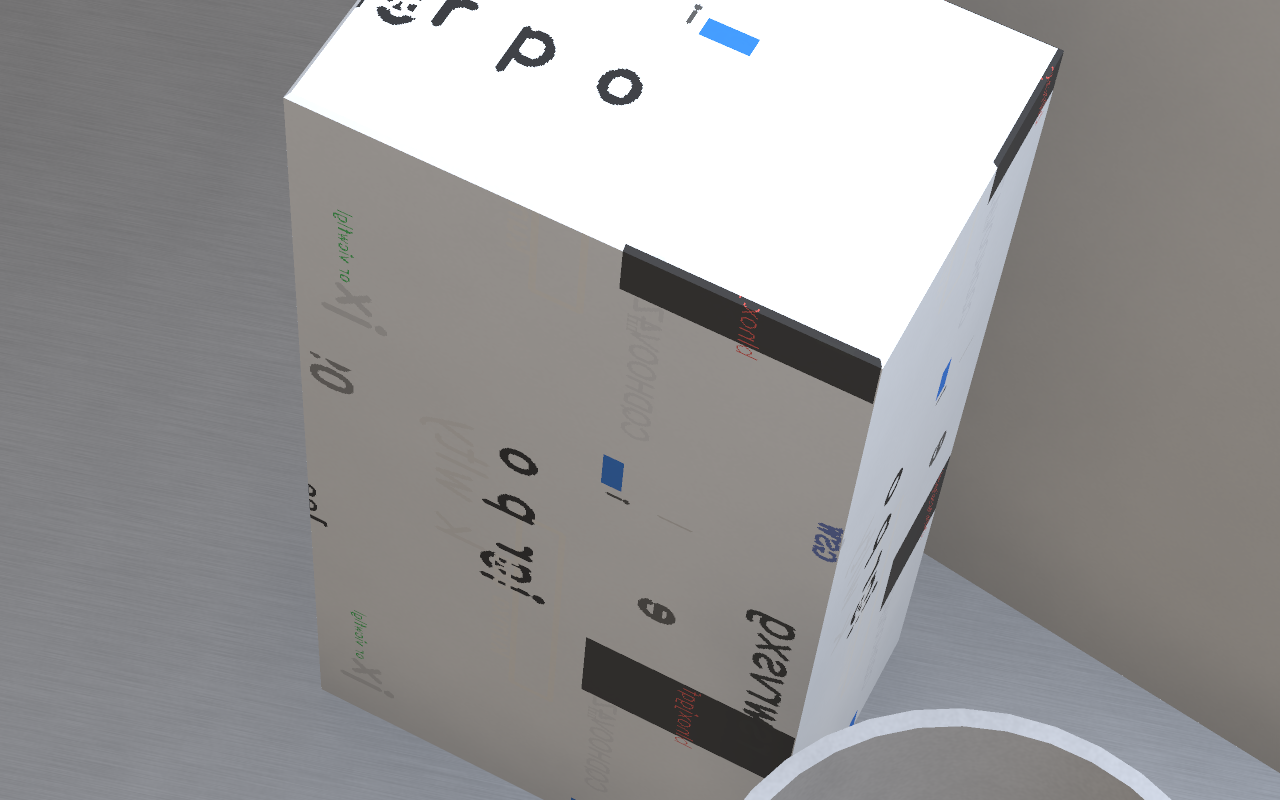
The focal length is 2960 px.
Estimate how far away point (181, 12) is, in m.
0.65
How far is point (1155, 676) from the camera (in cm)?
56.9
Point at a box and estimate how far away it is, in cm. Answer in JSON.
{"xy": [640, 362], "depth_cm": 42.2}
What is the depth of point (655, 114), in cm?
41.5
